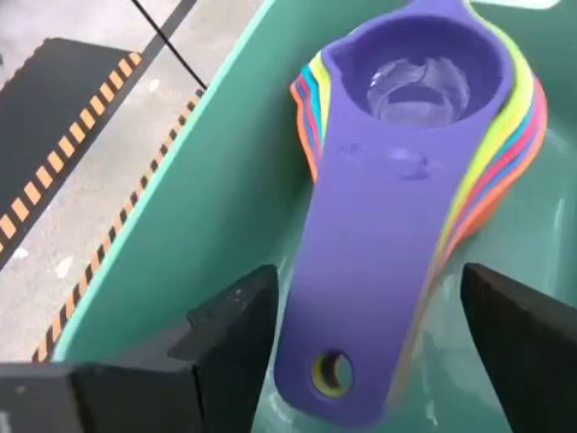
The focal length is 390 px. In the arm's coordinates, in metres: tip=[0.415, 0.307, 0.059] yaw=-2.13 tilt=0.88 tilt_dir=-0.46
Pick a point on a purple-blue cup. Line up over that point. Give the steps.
Purple-blue cup: at (410, 83)
Spot straight below the gripper: (370, 288)
Offset right in the picture ≈ 0.015 m
Offset up in the picture ≈ 0.054 m
Picture right, in the arm's axes = (cos(yaw), sin(yaw)) = (cos(-2.13), sin(-2.13)) = (-0.531, -0.848)
Picture up, in the arm's axes = (-sin(yaw), cos(yaw)) = (0.848, -0.531)
Move = offset right × picture right + offset up × picture up = 0.015 × (-0.531, -0.848) + 0.054 × (0.848, -0.531) = (0.038, -0.041) m
Target = tip + move = (0.415, 0.307) + (0.038, -0.041) = (0.453, 0.266) m
Distance to move = √(0.038² + (-0.041)²) = 0.056 m
Lined up before the move (within 0.02 m)? 0.056 ≥ 0.02, so no
